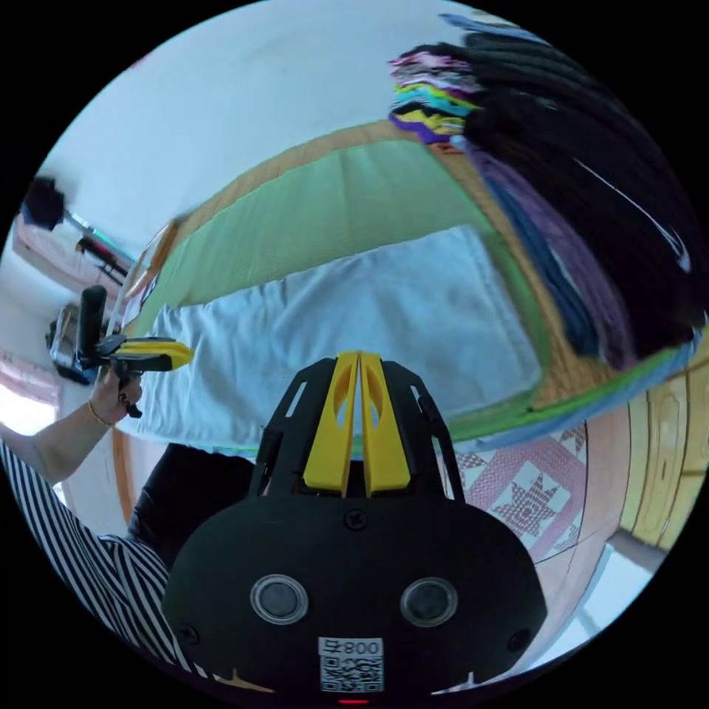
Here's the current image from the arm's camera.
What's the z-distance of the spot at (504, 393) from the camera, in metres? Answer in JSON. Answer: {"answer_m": 0.235}
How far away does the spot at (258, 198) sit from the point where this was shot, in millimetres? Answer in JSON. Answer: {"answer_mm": 549}
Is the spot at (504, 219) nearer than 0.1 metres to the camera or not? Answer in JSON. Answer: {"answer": false}
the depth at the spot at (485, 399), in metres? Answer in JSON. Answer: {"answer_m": 0.243}
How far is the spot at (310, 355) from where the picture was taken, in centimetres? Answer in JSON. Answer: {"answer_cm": 31.4}
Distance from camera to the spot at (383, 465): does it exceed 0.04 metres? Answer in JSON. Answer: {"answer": true}
